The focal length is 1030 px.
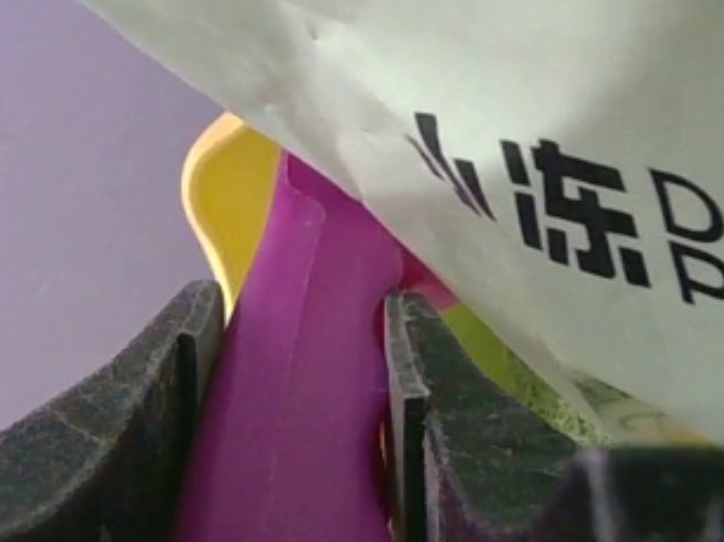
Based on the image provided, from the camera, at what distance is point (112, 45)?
70.5 cm

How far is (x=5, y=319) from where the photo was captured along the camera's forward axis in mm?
636

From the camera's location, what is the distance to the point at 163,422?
116mm

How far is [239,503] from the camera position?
0.341ft

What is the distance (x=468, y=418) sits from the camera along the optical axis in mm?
101

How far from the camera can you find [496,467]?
87 millimetres

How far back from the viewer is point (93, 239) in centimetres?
67.0
